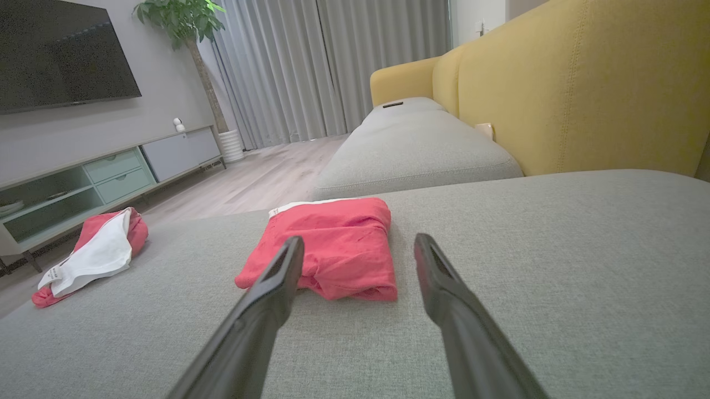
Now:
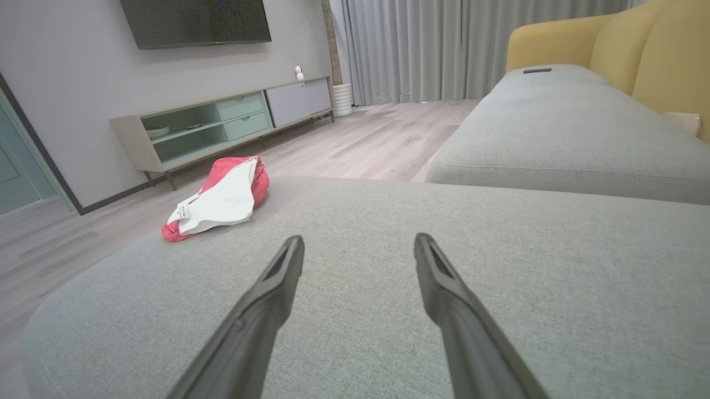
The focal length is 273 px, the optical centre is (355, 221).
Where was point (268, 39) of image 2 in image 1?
[138, 94]
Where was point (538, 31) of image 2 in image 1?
[390, 74]
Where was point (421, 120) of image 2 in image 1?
[311, 156]
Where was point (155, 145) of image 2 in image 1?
[6, 224]
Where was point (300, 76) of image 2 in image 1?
[181, 128]
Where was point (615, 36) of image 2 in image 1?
[442, 73]
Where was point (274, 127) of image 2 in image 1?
[157, 182]
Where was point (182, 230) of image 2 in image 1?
[55, 292]
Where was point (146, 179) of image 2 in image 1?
[1, 267]
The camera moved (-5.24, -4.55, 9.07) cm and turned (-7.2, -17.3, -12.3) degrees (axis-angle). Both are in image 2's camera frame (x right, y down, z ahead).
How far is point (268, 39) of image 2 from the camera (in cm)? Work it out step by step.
Same point in image 1: (138, 94)
Lens distortion: small
With the camera's turn undone = (138, 94) rotated by (7.2, 17.3, 12.3) degrees = (269, 41)
Disparity in y = 41 − 39 = 2 px, too small to triangulate
Depth ≈ 258.8 cm
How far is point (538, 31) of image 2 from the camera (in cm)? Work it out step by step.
Same point in image 1: (390, 74)
Lens distortion: small
With the camera's turn undone = (390, 74) rotated by (7.2, 17.3, 12.3) degrees = (530, 29)
Disparity in x = 530 − 538 = -8 px, too small to triangulate
Depth ≈ 214.5 cm
